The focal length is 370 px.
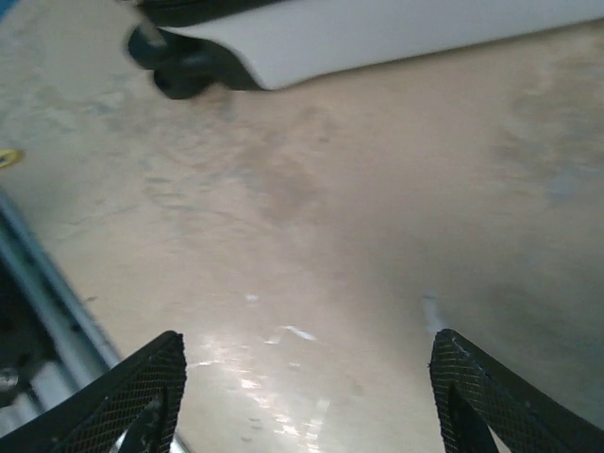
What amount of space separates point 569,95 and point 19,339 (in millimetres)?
398

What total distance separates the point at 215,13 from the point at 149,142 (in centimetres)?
14.0

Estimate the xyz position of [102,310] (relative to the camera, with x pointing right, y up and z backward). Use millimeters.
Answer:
(-145, -62, -266)

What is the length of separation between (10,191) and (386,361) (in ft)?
1.144

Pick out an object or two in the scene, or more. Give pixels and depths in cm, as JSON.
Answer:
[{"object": "wheel", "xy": [175, 66], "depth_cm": 25.8}]

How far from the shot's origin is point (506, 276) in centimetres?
19.8

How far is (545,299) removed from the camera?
19.0 cm

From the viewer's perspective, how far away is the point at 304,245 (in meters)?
0.235

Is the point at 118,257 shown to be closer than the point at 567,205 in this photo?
No

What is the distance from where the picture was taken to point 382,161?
0.235 m

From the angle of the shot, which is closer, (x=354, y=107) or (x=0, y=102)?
(x=354, y=107)

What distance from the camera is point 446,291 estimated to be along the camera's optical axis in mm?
204

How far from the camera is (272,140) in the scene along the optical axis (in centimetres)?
26.3

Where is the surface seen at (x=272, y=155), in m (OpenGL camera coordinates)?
(-0.021, 0.048, -0.260)

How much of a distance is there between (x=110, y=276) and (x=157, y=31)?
17.2 cm

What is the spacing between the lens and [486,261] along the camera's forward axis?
0.202 m

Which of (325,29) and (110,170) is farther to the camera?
(110,170)

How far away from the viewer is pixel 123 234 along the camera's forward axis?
279 millimetres
